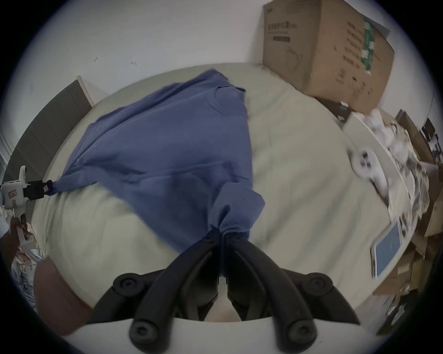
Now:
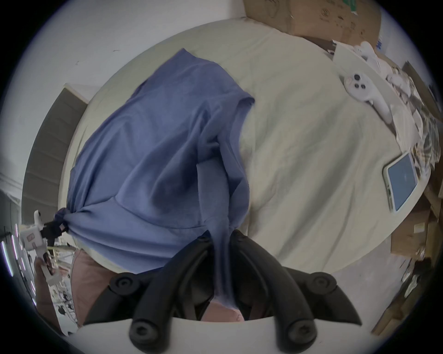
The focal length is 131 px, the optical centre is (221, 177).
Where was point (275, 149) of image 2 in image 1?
[283, 245]
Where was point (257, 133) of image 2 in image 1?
[268, 226]
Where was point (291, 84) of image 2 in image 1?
[306, 166]
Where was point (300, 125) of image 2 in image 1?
[309, 218]
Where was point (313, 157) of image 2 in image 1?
[314, 251]
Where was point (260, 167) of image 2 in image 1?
hidden
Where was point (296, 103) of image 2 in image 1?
[308, 191]
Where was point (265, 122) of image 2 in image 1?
[278, 213]
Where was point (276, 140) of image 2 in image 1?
[286, 235]
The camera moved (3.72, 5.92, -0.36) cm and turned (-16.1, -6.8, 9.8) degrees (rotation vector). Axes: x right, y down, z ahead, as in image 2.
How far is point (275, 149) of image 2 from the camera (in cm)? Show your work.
Same point in image 1: (283, 245)
Lens distortion: too large to triangulate
Depth by eye ≈ 13.9 cm
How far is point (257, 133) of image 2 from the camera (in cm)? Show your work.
Same point in image 1: (268, 226)
Lens distortion: too large to triangulate
Depth by eye ≈ 14.9 cm
